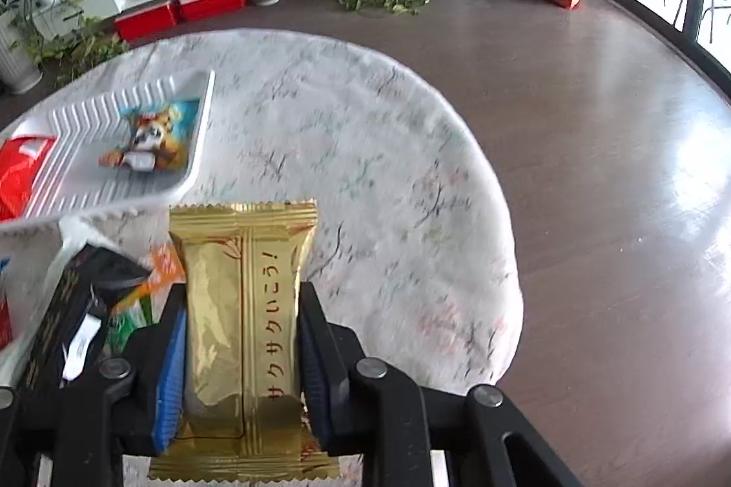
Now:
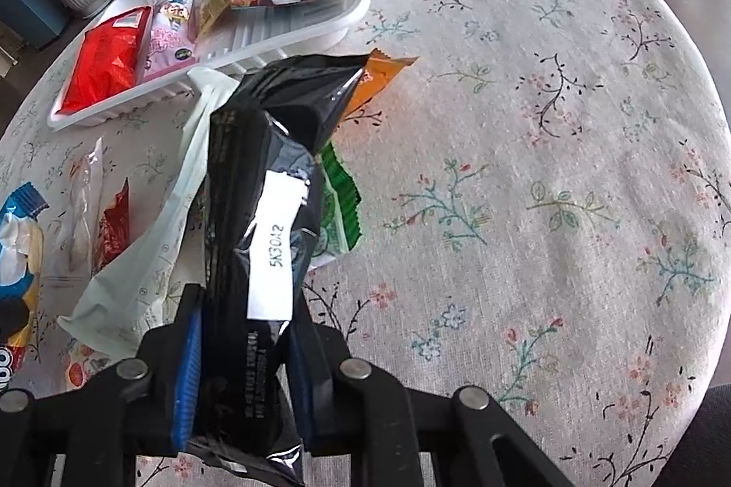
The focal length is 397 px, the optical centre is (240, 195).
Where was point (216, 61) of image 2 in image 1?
[85, 210]
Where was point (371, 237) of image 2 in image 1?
hidden
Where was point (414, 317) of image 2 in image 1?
hidden
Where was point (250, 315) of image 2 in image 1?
hidden
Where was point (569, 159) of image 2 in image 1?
hidden
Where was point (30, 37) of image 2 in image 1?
out of view
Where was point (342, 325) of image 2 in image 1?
hidden
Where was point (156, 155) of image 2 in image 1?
[35, 274]
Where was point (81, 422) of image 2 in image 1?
on the gripper
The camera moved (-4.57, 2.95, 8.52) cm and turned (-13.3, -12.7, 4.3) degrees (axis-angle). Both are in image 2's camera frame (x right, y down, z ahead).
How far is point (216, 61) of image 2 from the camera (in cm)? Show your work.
Same point in image 1: (85, 210)
Lens distortion: too large to triangulate
Depth ≈ 23.2 cm
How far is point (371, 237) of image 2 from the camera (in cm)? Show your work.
Same point in image 1: hidden, so can't triangulate
Depth ≈ 16.2 cm
